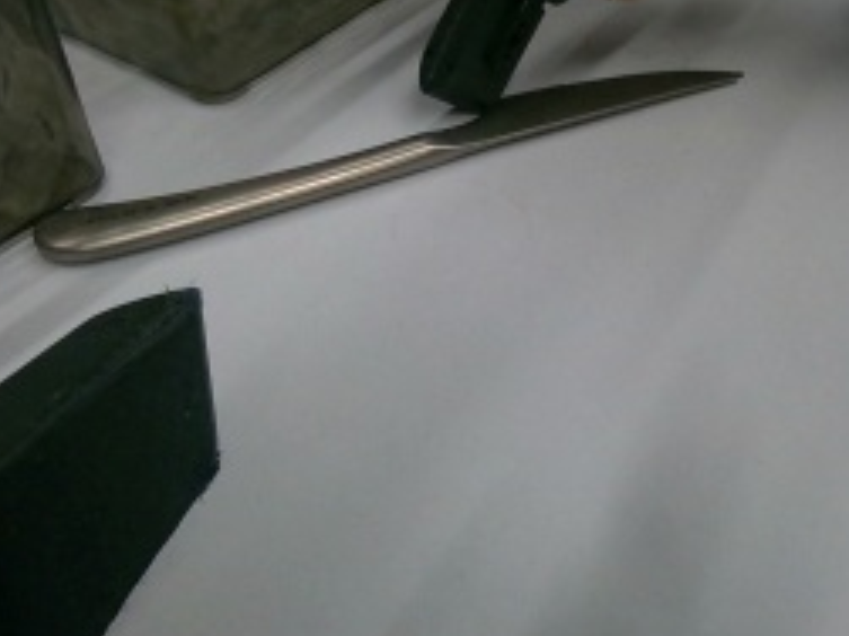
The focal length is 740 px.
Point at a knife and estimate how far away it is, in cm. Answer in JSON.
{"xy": [377, 167], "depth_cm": 21.5}
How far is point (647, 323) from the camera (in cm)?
19.1
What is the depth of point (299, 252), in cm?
19.6
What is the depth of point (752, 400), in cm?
17.8
